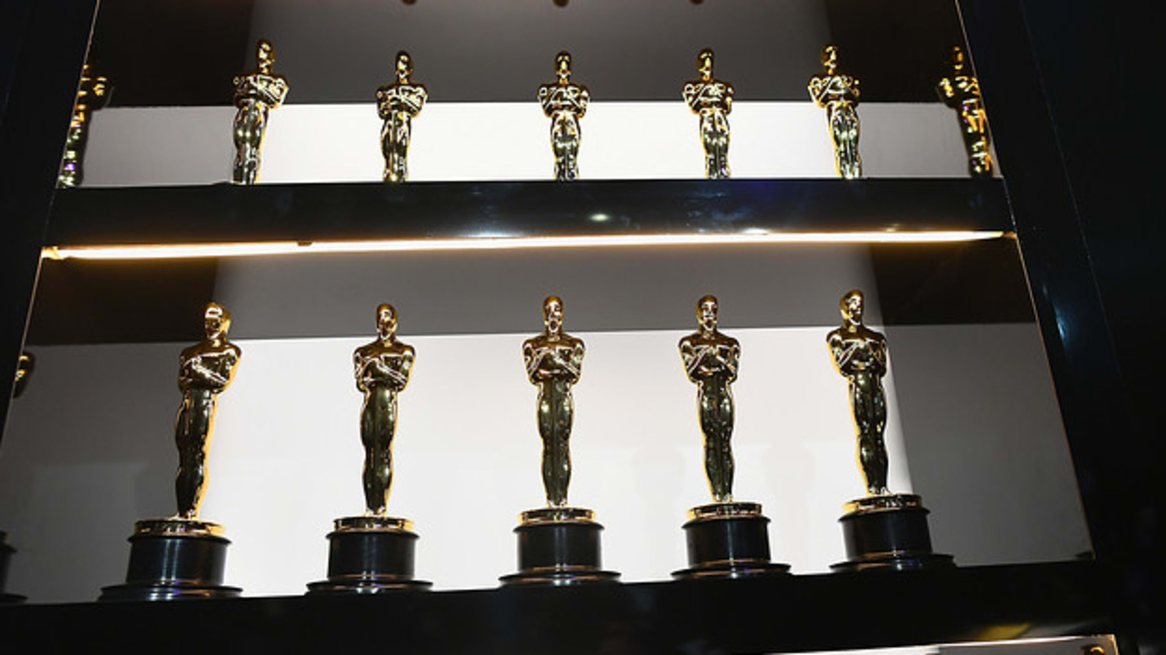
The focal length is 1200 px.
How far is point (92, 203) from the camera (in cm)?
135.9
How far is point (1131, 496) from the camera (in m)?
1.269
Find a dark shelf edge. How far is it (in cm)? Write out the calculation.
Position in the image: (514, 206)
Opposite edges: (52, 213), (1004, 199)
Span in the image = √((1004 - 52)² + (213 - 199)²) = 952 px
Real span ≈ 111.1 cm
Distance from the camera = focal length · real span / span in the image = 1200 · 111.1 / 952 = 140.0 cm
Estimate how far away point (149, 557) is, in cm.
135.1
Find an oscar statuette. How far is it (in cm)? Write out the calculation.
Position in the image: (184, 534)
Opposite edges: (166, 599), (219, 305)
Span in the image = √((219 - 166)² + (599 - 305)²) = 299 px
Real span ≈ 34.4 cm
Distance from the camera = focal length · real span / span in the image = 1200 · 34.4 / 299 = 138.1 cm
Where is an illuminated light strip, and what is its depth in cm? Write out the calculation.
Position in the image: (512, 245)
Opposite edges: (43, 252), (995, 231)
Span in the image = √((995 - 43)² + (252 - 231)²) = 952 px
Real span ≈ 112.2 cm
Distance from the camera = focal length · real span / span in the image = 1200 · 112.2 / 952 = 141.4 cm
